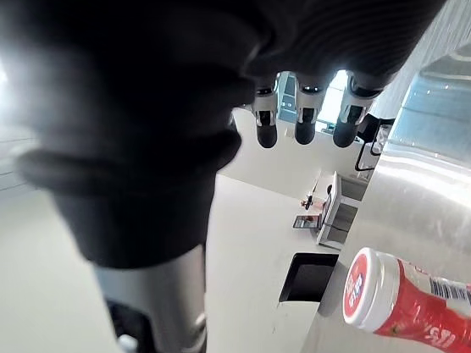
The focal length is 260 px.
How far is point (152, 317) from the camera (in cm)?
6.8
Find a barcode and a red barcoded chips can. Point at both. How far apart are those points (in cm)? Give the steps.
Barcode: at (445, 290), depth ~ 19.1 cm
Red barcoded chips can: at (392, 299), depth ~ 17.6 cm
Difference in the image plane ~ 4.7 cm
Depth difference = 19.1 - 17.6 = 1.5 cm
Straight-line distance = sqrt(difference in the image plane**2 + depth difference**2) = sqrt(4.7**2 + 1.5**2) = 4.9 cm
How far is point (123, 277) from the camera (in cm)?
6.3
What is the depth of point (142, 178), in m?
0.053
